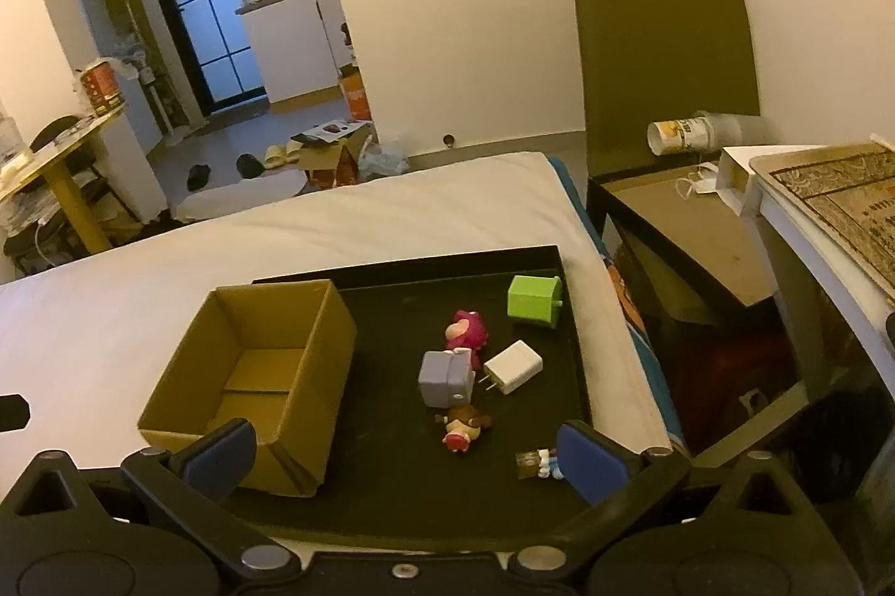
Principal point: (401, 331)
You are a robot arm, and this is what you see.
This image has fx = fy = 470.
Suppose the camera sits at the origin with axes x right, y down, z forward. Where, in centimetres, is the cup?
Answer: (43.1, -28.1, 62.5)
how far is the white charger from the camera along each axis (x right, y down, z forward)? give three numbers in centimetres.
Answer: (9.5, 5.0, 40.6)
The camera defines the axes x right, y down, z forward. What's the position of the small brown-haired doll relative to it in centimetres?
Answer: (4.6, 9.3, 36.6)
